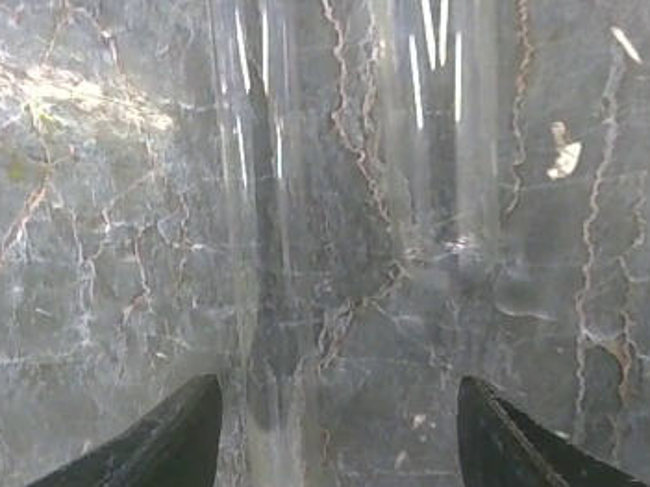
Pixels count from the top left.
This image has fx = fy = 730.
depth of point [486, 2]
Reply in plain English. The distance between the lens and point [486, 2] is 13.4 cm.
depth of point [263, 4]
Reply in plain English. The distance between the lens and point [263, 4] is 13.4 cm.
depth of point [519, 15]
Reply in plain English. The distance between the lens and point [519, 15] is 13.4 cm.
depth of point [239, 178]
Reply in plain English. The distance between the lens and point [239, 178] is 14.3 cm.
